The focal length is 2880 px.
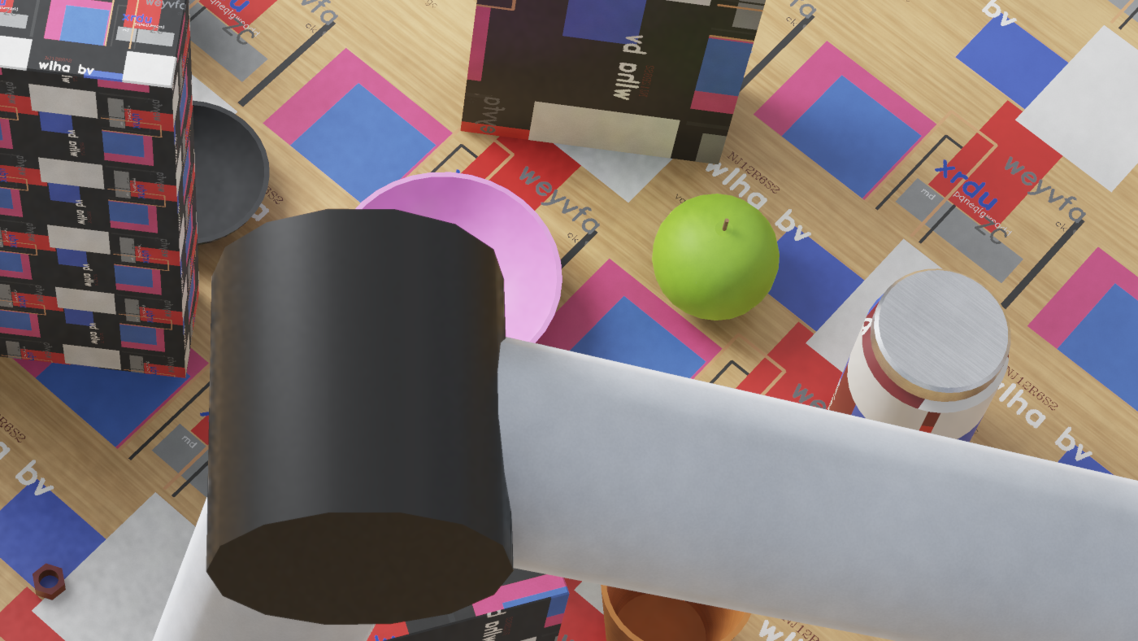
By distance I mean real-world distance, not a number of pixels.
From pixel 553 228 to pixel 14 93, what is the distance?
41.8 cm

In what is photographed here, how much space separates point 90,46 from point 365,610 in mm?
509

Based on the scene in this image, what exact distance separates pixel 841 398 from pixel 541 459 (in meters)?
0.714

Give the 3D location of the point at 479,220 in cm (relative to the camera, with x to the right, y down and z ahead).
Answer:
(-5.1, -5.8, 166.1)

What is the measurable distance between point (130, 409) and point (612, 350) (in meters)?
0.275

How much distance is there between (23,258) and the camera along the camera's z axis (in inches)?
59.19

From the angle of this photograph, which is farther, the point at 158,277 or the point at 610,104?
the point at 610,104

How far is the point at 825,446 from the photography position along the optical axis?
947 mm

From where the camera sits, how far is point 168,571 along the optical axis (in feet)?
5.132

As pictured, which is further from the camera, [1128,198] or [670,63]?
[1128,198]

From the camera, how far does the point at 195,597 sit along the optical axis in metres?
1.003

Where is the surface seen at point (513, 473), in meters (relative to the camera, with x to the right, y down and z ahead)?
(-0.017, 0.047, 0.891)

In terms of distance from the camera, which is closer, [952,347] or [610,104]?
[952,347]

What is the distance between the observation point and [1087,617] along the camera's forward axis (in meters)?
0.988

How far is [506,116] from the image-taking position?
168.7 cm

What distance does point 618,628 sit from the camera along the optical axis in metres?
1.486

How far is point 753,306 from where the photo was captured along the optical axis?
1640mm

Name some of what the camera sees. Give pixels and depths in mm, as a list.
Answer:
- nut (49, 572): 1552 mm
